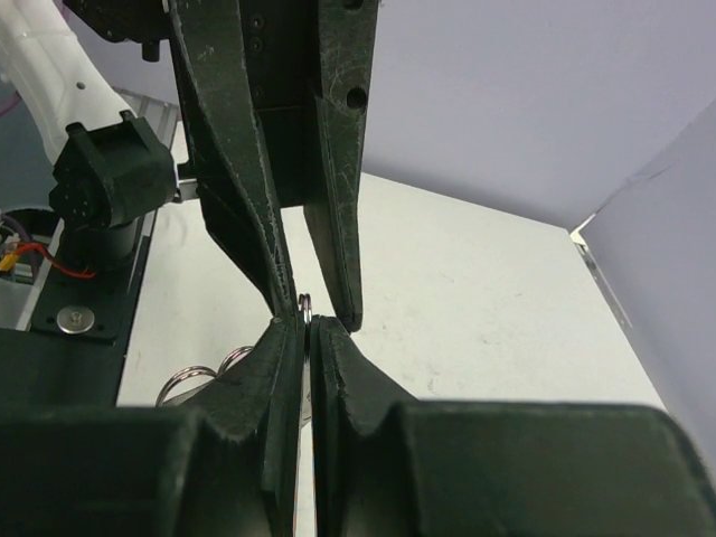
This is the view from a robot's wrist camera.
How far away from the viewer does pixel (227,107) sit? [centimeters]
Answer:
Around 15.5 centimeters
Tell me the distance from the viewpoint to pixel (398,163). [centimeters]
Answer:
Around 78.5 centimeters
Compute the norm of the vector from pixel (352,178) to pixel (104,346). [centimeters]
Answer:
Around 33.5 centimeters
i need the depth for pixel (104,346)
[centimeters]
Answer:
Around 40.4 centimeters
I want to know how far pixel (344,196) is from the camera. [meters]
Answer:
Around 0.169 meters
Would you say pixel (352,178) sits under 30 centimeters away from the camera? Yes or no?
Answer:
Yes
